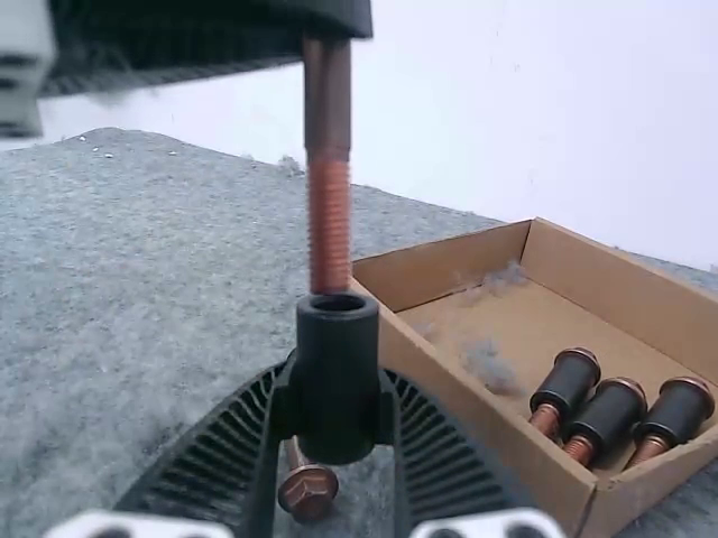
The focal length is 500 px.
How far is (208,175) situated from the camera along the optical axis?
0.509 m

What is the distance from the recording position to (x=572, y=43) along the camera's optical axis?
374 mm

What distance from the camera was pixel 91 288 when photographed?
0.986ft

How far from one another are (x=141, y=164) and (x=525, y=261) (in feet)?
1.316

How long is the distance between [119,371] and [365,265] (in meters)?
0.131

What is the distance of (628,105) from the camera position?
14.62 inches

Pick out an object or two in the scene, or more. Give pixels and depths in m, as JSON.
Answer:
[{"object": "copper bolt", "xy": [328, 191], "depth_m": 0.105}, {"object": "loose bolt", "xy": [305, 485], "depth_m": 0.171}, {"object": "cardboard box", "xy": [494, 416], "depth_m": 0.168}, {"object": "black sleeve", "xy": [334, 376], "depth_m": 0.109}]

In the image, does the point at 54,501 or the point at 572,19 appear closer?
the point at 54,501

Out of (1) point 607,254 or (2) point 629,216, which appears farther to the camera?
(2) point 629,216

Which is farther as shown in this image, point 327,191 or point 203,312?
point 203,312

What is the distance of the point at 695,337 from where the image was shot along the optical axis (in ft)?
0.842

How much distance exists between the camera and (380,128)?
0.478 metres

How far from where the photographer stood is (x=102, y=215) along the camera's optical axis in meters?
0.398

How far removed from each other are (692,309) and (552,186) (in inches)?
7.38

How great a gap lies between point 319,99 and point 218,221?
326 mm

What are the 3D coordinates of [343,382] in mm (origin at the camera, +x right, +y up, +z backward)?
(-6, -25, -110)

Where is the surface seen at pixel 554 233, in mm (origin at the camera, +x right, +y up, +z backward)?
(115, 22, -316)

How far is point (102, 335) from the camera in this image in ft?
0.857
